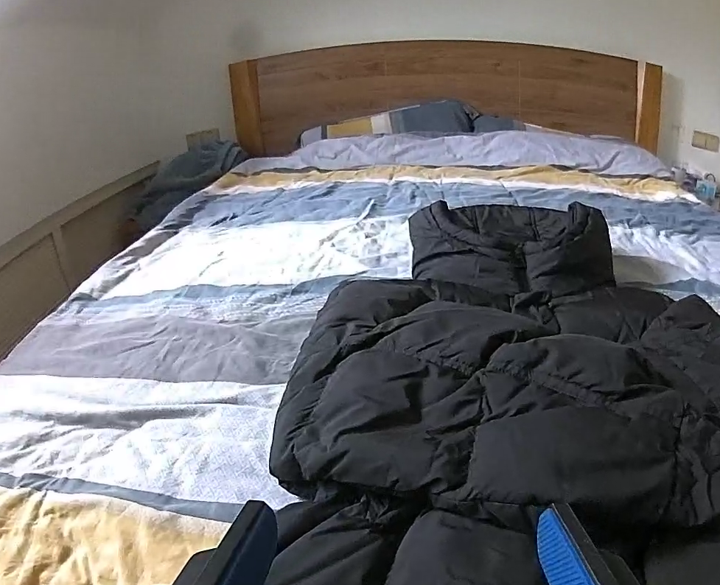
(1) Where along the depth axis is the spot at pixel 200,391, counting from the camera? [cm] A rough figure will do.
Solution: 48 cm
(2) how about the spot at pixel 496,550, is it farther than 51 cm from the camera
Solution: no
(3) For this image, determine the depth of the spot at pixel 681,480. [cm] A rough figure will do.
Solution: 20 cm
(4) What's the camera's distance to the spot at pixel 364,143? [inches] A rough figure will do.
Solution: 64 in
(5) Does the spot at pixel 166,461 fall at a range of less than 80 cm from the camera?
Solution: yes
